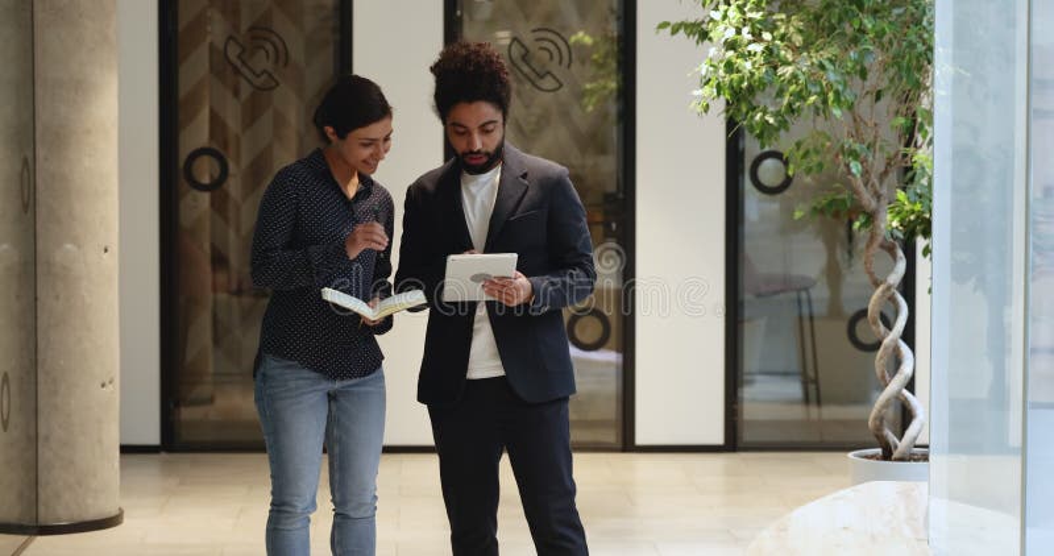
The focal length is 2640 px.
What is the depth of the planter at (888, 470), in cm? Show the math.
Edges: (850, 467), (928, 464)
Actual size: about 31.5 cm
Size in the image = sqrt((928 - 850)^2 + (467 - 464)^2) = 78 px
Depth = focal length * actual size / size in the image = 2640 * 31.5 / 78 = 1066.2 cm
